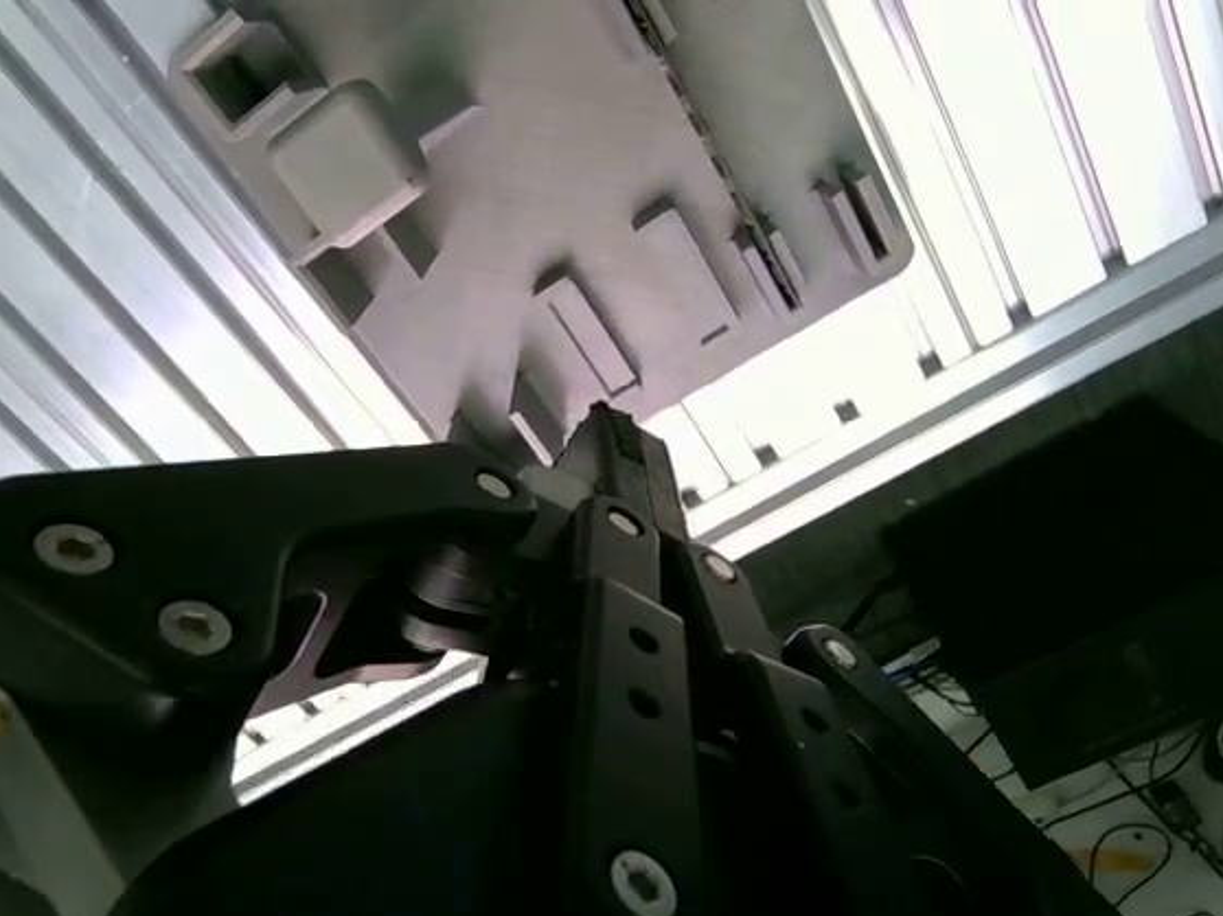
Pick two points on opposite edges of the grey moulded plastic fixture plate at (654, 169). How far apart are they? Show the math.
True size ≈ 20.4 cm
Opposite edges: (303, 274), (821, 43)
Apparent size = √((821 − 303)² + (274 − 43)²) = 567 px
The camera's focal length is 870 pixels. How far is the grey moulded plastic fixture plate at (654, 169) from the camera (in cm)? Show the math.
Distance = focal length × true size / apparent size = 870 × 20.4 / 567 = 31.3 cm
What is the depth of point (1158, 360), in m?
1.19
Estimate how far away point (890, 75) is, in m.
0.32
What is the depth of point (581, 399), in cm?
37.7
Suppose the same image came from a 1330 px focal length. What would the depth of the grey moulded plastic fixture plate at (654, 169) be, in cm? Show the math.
Distance = focal length × true size / apparent size = 1330 × 20.4 / 567 = 47.9 cm
